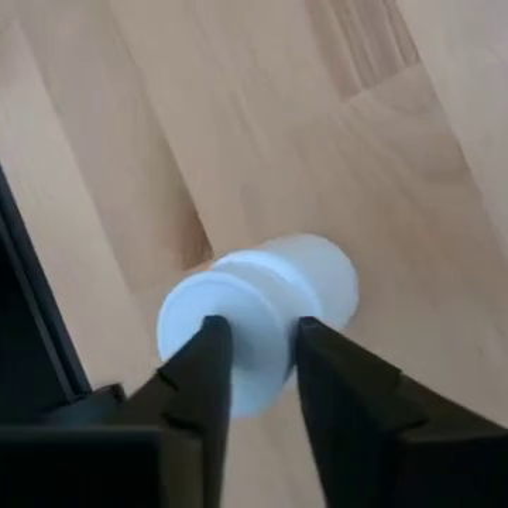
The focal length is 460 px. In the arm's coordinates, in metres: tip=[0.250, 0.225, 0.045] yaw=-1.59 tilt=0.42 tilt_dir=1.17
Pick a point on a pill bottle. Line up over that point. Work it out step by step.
Pill bottle: at (260, 318)
Spot straight below the gripper: (260, 333)
Error right in the image ≈ 0.003 m
Error up in the image ≈ 0.008 m
Image right, in the arm's axes = (cos(yaw), sin(yaw)) = (cos(-1.59), sin(-1.59)) = (-0.019, -1.000)
Image up, in the arm's axes = (-sin(yaw), cos(yaw)) = (1.000, -0.019)
Move = error right * image right + error up * image up = 0.003 * (-0.019, -1.000) + 0.008 * (1.000, -0.019) = (0.008, -0.003) m
Target = tip + move = (0.250, 0.225) + (0.008, -0.003) = (0.258, 0.222) m
Distance to move = sqrt(0.008^2 + (-0.003)^2) = 0.009 m
Lined up already (within 0.02 m)? 0.009 < 0.02, so yes
